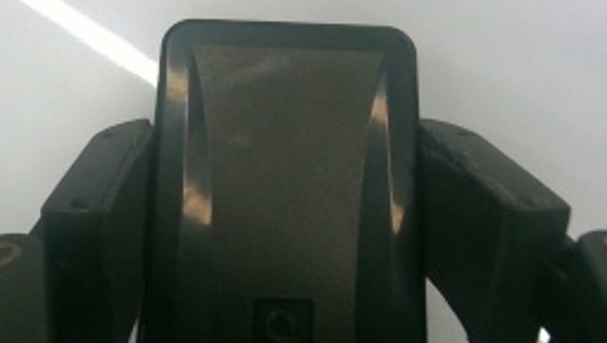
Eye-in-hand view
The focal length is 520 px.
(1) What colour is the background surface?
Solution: light grey or off-white
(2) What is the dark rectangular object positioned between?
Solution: the two gripper jaws
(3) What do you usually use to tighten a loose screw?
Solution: a screwdriver
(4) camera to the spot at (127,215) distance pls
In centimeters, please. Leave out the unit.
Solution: 7.4
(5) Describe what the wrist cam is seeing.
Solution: A dark, glossy rectangular object with rounded corners sits between two black gripper jaws against a pale background.
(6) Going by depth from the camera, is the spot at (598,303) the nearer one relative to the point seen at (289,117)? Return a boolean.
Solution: True
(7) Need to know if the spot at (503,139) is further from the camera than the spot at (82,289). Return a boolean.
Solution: True
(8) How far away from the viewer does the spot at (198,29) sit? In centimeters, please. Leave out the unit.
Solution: 9.0
